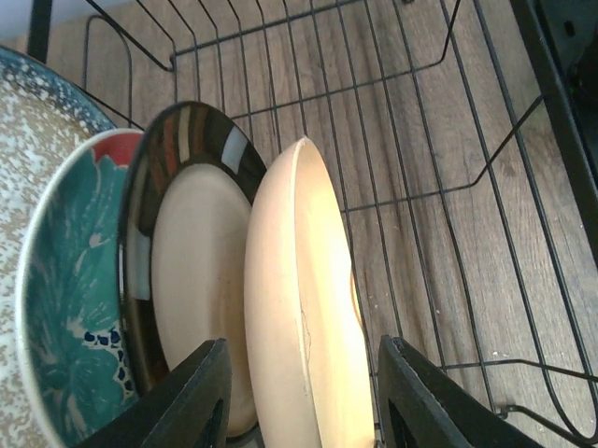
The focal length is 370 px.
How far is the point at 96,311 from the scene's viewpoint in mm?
185

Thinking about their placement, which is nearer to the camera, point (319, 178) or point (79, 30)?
point (319, 178)

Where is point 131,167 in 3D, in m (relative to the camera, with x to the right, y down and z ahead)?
(-0.066, -0.023, 0.140)

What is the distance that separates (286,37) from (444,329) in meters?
0.333

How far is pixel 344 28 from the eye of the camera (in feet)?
1.243

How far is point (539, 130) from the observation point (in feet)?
1.025

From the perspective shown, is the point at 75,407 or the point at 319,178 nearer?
the point at 75,407

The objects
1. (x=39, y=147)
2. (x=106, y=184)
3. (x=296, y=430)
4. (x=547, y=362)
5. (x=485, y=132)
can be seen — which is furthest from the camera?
(x=485, y=132)

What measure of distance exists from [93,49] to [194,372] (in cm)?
52.2

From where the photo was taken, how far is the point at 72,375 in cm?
16.0

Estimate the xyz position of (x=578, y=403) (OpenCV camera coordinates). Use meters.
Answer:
(0.199, 0.127, 0.261)

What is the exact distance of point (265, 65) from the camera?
1.287 feet

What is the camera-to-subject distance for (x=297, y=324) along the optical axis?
10.9cm

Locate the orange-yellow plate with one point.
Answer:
(304,308)

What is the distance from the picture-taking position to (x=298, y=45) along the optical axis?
0.388 m

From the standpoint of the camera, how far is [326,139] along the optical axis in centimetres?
35.5

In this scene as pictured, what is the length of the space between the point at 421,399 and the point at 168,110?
0.521 ft

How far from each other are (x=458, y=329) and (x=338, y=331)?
101 mm
